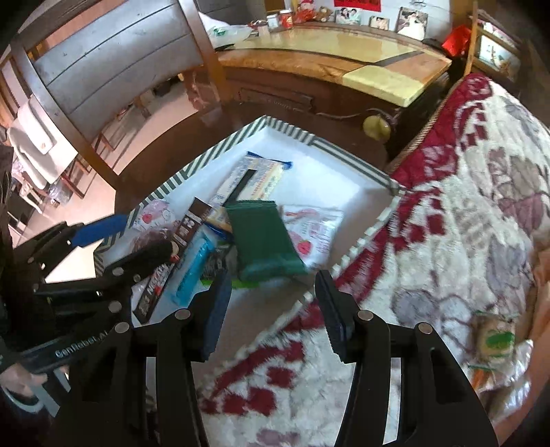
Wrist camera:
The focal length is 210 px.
(1) Can you see whether the blanket located at <447, 213> or pixel <228, 56> is farther from the camera?
Solution: pixel <228, 56>
(2) Give me the depth of pixel <141, 156>. In cm, please. A rough figure will do. Spell it out.
Solution: thirty-nine centimetres
(3) is the camera less than 22 centimetres away from pixel <353, 55>
Solution: no
